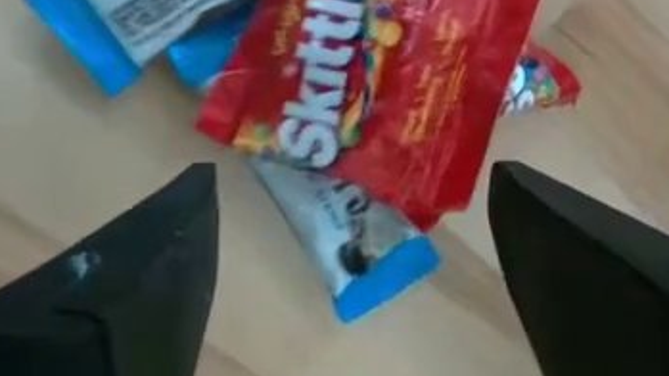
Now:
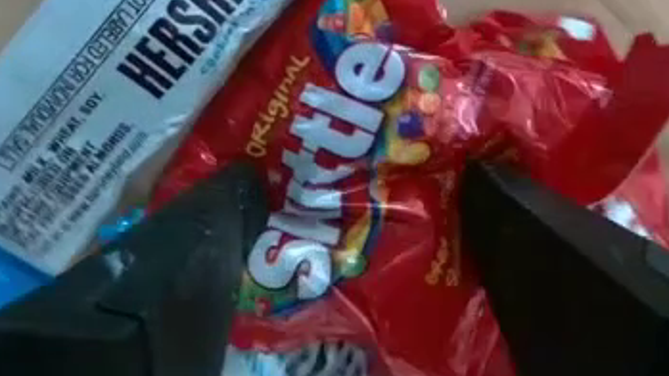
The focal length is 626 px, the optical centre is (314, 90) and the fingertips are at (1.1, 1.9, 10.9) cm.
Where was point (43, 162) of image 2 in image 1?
out of view
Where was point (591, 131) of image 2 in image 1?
[499, 1]
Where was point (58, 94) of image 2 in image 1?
out of view
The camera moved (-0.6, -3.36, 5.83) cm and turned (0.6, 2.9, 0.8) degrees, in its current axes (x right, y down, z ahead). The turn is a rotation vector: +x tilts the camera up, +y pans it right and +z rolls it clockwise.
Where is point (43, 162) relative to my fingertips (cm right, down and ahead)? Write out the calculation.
Match in image 1: out of view, so can't triangulate
Estimated depth ≈ 9.4 cm
Right of the camera = (x − centre x) × depth ÷ focal length = (43 − 314) × 9.4 ÷ 626 = -4.1 cm
Down from the camera = (y − centre y) × depth ÷ focal length = (162 − 90) × 9.4 ÷ 626 = 1.1 cm
From the fingertips = (right, down, depth) − fingertips = (-4.1, 1.1, 9.4) − (1.1, 1.9, 10.9) = (-5.2, -0.8, -1.5) cm
Between the fingers? no
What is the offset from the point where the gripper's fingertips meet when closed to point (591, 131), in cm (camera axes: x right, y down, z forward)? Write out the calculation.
Match in image 1: (499, 1)
Lens distortion: small
With the camera's turn undone = (499, 1) rotated by (-0.6, -2.9, -0.8) degrees = (464, 7)
Shift in x = 464 − 591 = -127 px
Pixels from centre = 464 − 314 = 150 px
Depth = (focal length × move right − pixels from centre × move ahead) ÷ shift = (626 × (-0.6) − 150 × 5.83) ÷ (-127) = (-375.6 − 874.5) ÷ (-127) = -1250.1 ÷ (-127) = 9.8 cm
Right of the camera = (x − centre x) × depth ÷ focal length = (591 − 314) × 9.8 ÷ 626 = 4.3 cm
Down from the camera = (y − centre y) × depth ÷ focal length = (131 − 90) × 9.8 ÷ 626 = 0.6 cm
From the fingertips = (right, down, depth) − fingertips = (4.3, 0.6, 9.8) − (1.1, 1.9, 10.9) = (3.2, -1.3, -1.1) cm
Between the fingers? maybe
